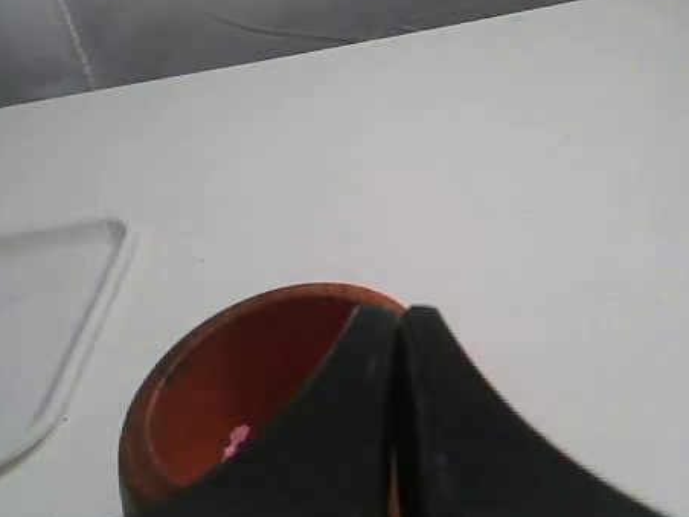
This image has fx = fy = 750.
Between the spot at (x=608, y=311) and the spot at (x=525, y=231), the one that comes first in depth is the spot at (x=608, y=311).
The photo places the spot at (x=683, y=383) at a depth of 32.6 centimeters.
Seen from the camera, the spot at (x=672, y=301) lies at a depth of 36.5 centimeters.
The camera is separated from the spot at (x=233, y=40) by 79.4 centimeters.
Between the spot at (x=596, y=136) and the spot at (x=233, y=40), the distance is 44.5 centimeters.
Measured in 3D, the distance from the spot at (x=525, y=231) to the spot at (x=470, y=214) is 3.7 centimeters.
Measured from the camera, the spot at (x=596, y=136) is 49.0 centimeters away.
